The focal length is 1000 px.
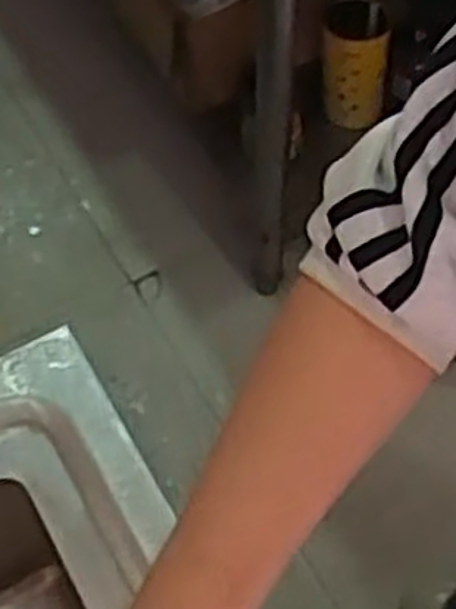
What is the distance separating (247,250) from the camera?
4.954ft

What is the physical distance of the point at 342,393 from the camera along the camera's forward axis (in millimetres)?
431

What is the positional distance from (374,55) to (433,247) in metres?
1.052

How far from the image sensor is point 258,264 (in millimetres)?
1515

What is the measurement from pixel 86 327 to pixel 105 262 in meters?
0.110

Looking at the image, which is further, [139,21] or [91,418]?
[139,21]

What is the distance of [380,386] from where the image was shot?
43.4cm

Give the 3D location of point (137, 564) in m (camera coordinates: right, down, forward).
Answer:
(-0.055, 0.159, 0.640)

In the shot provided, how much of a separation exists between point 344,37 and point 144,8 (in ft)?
1.109

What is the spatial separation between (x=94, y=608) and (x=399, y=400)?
0.296 meters

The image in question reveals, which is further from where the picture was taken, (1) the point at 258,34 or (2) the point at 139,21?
(2) the point at 139,21

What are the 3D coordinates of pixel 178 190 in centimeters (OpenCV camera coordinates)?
(-7.3, -17.0, 149.0)

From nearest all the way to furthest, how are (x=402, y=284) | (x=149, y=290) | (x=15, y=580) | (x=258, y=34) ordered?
(x=402, y=284) → (x=15, y=580) → (x=258, y=34) → (x=149, y=290)

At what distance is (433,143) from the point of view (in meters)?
0.383

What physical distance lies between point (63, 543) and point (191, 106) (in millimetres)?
930

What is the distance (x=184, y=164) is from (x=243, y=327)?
262 millimetres

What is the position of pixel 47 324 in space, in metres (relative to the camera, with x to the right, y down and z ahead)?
(-0.270, 0.028, 1.548)

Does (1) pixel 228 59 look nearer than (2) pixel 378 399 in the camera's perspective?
No

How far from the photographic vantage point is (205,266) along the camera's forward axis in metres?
1.517

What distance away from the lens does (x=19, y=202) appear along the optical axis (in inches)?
64.91

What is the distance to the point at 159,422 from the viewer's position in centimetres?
147.1

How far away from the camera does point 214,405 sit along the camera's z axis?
1487mm

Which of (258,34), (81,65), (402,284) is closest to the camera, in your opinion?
(402,284)
